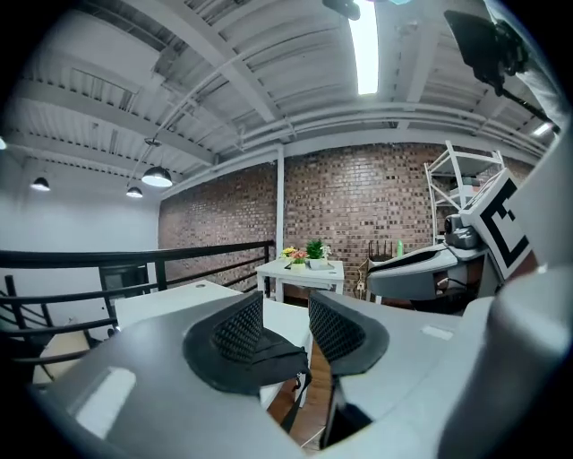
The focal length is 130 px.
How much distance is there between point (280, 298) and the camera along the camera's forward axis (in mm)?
1780

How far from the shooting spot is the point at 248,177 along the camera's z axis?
2434 millimetres

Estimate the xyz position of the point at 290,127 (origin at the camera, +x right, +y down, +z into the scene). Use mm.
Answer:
(62, -1370, 1634)

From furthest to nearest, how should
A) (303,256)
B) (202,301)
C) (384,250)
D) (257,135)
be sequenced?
(257,135) > (384,250) > (303,256) > (202,301)

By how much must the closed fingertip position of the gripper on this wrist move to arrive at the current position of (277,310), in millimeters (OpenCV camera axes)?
(-47, 312, 418)

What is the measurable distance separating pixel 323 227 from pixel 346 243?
0.386 m

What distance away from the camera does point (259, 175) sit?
2.333 metres

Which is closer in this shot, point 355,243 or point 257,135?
point 355,243

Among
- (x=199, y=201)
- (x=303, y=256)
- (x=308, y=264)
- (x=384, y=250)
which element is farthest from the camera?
(x=199, y=201)

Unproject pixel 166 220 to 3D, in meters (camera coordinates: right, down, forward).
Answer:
(-4.317, -0.224, 3.923)

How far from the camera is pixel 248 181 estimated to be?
242.3 cm

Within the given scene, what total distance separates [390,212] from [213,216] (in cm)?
322.2

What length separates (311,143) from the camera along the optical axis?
196.0cm

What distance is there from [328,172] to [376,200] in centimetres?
78.0

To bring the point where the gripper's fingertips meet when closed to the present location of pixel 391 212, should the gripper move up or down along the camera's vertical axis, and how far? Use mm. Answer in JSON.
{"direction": "up", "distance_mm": 239}

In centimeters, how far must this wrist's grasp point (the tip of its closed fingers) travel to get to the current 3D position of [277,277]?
113.7

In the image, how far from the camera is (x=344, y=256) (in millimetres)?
1710

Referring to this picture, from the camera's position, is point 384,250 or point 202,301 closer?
point 202,301

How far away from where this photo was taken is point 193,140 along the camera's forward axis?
2160 mm

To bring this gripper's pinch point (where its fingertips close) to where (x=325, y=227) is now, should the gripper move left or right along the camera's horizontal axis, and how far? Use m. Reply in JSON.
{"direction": "right", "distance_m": 0.539}

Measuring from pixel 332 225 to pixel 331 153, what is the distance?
1.084 meters

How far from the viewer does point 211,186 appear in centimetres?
286.7

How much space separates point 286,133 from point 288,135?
0.395 m

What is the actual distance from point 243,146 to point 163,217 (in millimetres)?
4509

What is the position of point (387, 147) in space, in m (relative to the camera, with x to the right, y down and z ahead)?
(1.450, -1.133, 1.508)

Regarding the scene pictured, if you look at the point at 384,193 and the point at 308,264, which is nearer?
the point at 308,264

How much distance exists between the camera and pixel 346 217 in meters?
1.725
